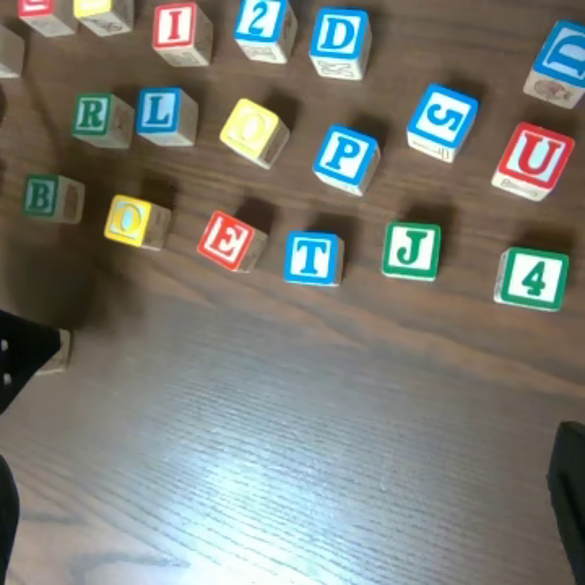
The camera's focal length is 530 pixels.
If the image were rotated 180 degrees in its own plane, which side of the red-lettered cube located at x=231, y=244 would the yellow block located at x=130, y=210 be on, right or left?
right

Looking from the camera, where would a wedge on the yellow block located at x=130, y=210 stop it from drifting sideways into the red-lettered cube located at x=231, y=244, left or right?
right

